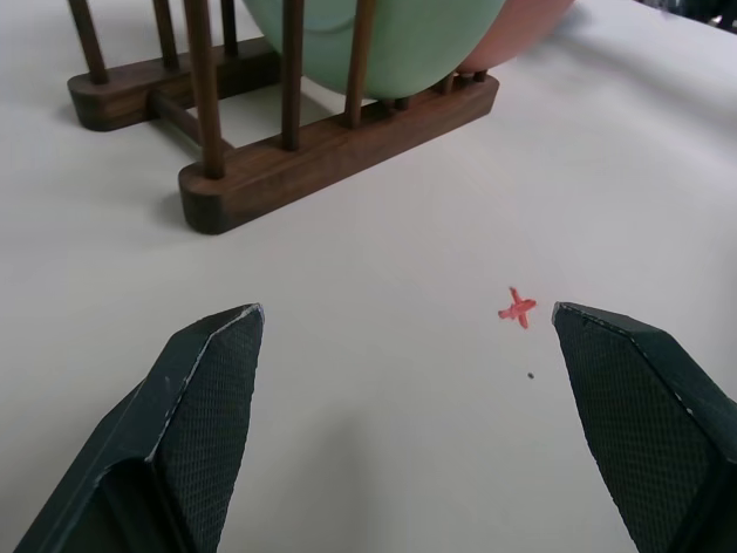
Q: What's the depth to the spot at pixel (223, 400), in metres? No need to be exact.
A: 0.08 metres.
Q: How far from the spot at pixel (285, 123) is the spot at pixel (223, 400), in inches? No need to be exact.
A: 6 inches.
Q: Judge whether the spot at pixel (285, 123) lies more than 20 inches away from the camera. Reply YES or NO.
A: NO.
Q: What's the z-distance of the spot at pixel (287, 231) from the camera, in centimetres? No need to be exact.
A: 19 centimetres.
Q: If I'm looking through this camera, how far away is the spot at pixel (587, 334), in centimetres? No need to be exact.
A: 9 centimetres.
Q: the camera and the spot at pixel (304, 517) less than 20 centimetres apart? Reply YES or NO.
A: YES.
